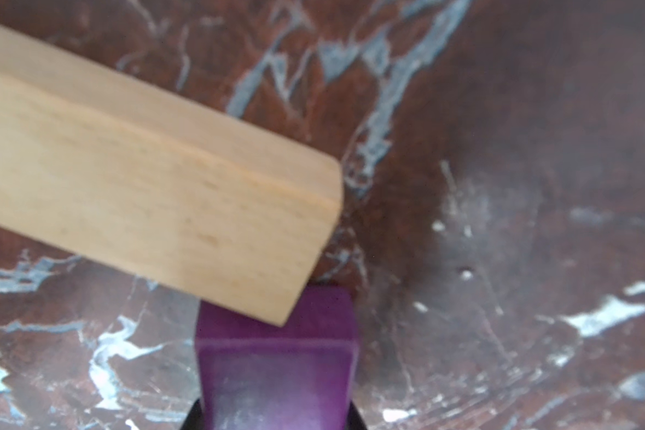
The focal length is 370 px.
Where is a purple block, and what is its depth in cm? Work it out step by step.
Position in the image: (273, 373)
Edges: (204, 411), (350, 392)
Size in the image = sqrt((350 - 204)**2 + (411 - 392)**2) = 147 px
True size ~ 2.9 cm
Distance = focal length * true size / size in the image = 370 * 2.9 / 147 = 7.3 cm
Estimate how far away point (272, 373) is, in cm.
6.7
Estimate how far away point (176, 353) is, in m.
0.094
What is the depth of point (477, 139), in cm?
5.7
